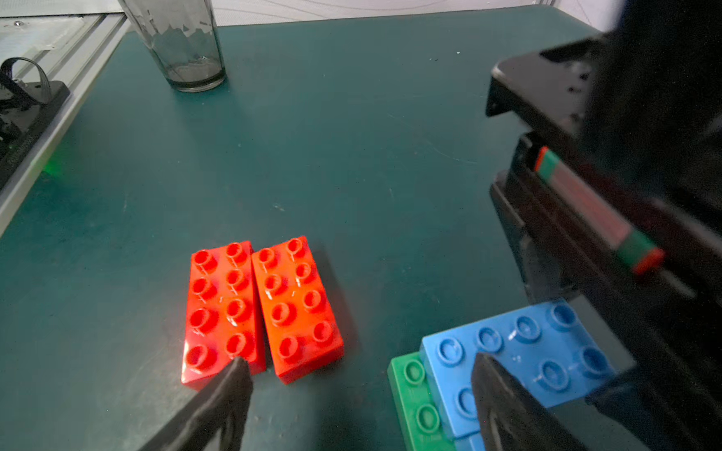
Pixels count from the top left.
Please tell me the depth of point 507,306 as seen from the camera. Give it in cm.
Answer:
17.5
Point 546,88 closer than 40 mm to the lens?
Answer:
no
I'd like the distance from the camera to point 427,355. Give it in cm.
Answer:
12.0
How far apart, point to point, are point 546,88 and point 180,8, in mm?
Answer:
304
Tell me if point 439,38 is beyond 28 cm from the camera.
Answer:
yes
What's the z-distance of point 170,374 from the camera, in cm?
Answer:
13.6
